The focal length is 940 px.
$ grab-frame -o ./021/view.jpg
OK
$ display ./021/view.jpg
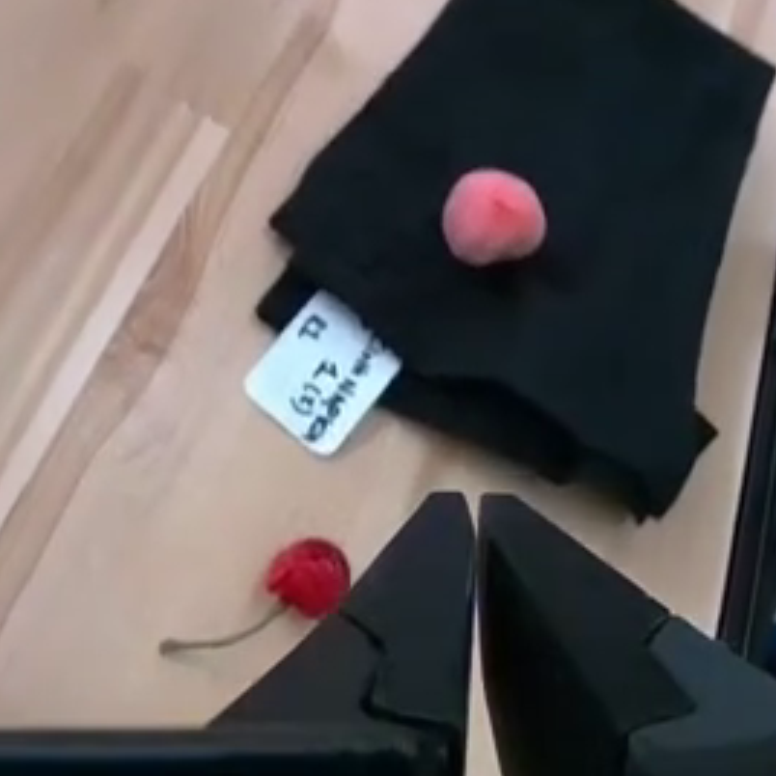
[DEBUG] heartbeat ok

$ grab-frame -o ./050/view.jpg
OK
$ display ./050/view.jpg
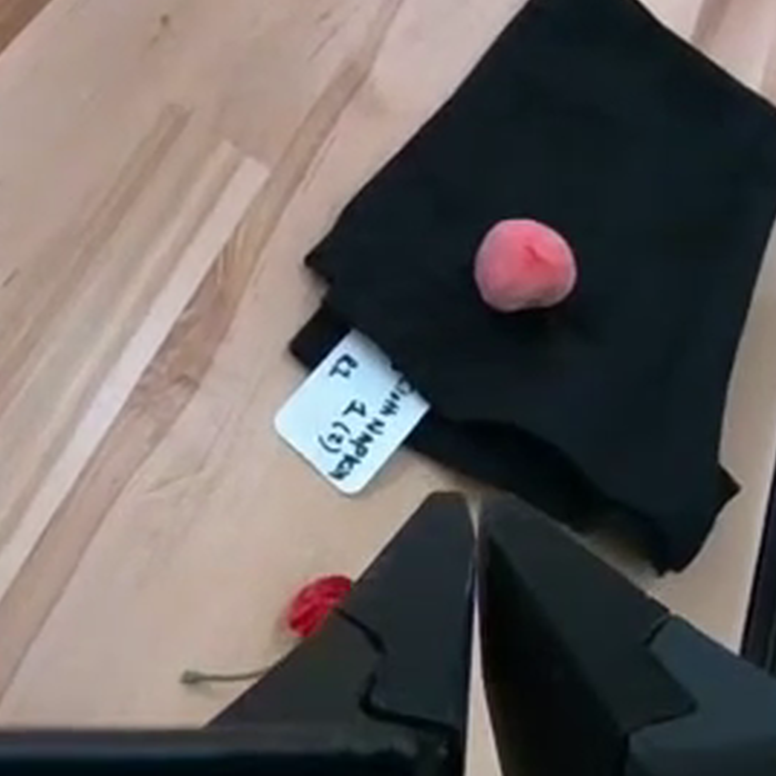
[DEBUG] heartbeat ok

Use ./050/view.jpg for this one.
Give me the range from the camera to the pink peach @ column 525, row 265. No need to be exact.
317 mm
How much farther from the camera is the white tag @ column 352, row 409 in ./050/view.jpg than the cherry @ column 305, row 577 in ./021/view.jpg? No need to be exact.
41 mm
